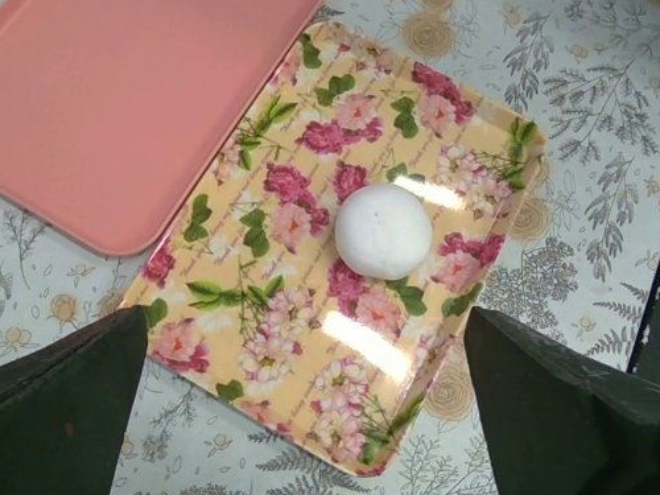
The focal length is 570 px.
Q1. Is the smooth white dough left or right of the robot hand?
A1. right

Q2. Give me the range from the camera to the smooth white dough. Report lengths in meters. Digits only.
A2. 0.384

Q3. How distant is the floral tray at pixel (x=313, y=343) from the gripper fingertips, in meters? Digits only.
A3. 0.254

